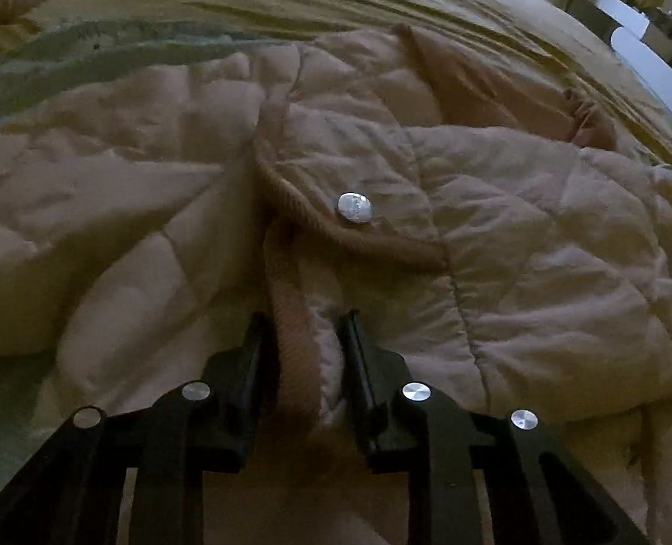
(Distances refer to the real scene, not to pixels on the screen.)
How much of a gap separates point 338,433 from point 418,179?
9.7cm

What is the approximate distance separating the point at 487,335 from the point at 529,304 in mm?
22

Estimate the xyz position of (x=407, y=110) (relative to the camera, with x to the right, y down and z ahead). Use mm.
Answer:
(44, -95, 196)

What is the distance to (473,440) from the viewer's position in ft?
0.226

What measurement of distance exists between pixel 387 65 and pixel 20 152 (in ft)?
0.760

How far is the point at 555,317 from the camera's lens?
0.108m

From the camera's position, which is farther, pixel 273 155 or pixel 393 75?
pixel 393 75

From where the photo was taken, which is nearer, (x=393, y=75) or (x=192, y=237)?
(x=192, y=237)

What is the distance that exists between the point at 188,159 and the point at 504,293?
143 millimetres

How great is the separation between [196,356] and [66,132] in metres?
0.146

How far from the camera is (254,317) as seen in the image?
10.7cm

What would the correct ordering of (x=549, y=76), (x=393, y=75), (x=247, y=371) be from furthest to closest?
1. (x=549, y=76)
2. (x=393, y=75)
3. (x=247, y=371)

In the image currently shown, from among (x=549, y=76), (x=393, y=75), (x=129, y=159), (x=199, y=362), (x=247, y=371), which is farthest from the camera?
(x=549, y=76)

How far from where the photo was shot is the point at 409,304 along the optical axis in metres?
0.114

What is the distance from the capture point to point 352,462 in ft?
0.331

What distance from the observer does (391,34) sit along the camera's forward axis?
0.229 m

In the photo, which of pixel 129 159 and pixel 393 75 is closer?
pixel 129 159

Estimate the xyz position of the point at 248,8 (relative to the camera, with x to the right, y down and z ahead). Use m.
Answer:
(-0.092, -0.292, 0.314)

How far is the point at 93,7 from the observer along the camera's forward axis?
292 millimetres

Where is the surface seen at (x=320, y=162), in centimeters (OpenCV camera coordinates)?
(-0.5, -4.0, 12.9)

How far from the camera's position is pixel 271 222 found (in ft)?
0.402

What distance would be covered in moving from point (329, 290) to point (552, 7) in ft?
4.942

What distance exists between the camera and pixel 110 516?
50 mm
